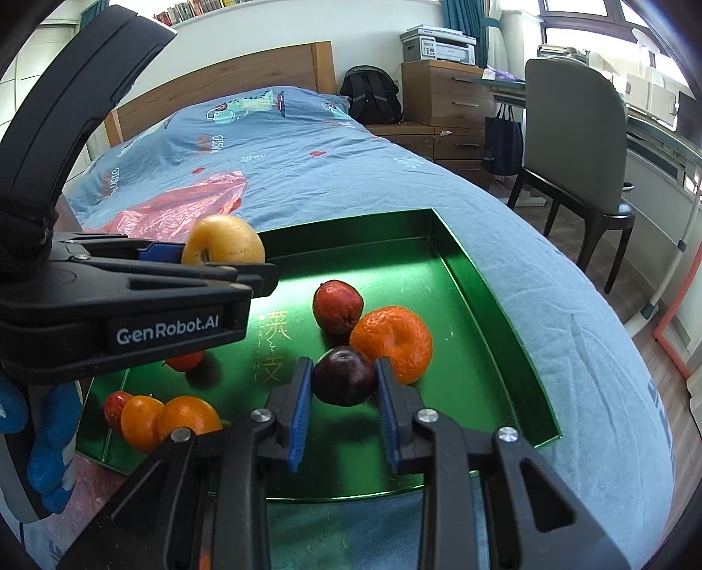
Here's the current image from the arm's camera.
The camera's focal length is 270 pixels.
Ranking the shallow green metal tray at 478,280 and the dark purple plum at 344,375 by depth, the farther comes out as the shallow green metal tray.
